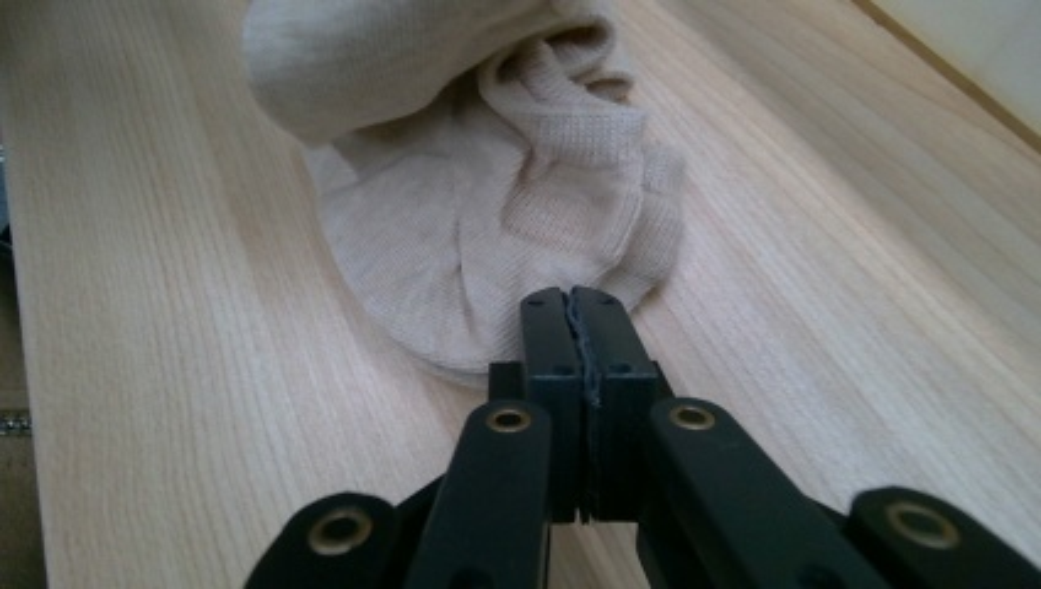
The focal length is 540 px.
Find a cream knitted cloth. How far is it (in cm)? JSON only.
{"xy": [497, 185], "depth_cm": 11.3}
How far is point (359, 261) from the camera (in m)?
0.114
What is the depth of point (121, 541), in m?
0.106
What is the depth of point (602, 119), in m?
0.110
